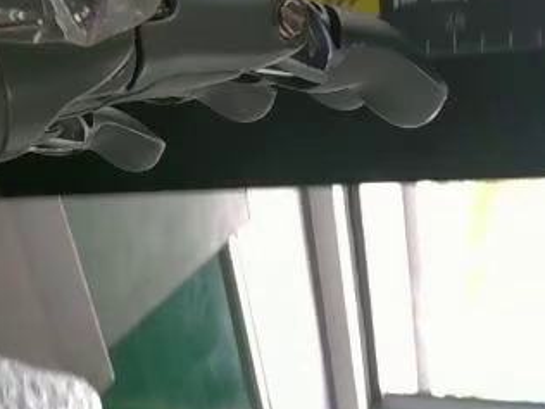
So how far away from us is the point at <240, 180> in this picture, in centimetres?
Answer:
approx. 31.5 centimetres
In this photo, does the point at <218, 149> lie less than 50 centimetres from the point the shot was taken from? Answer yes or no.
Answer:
yes
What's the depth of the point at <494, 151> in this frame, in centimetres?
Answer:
approx. 27.1 centimetres
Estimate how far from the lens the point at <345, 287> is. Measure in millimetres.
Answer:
approx. 2367 millimetres
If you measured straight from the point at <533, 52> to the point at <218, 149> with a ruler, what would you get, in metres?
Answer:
approx. 0.127 metres
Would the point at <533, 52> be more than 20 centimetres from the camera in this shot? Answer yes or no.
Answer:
yes
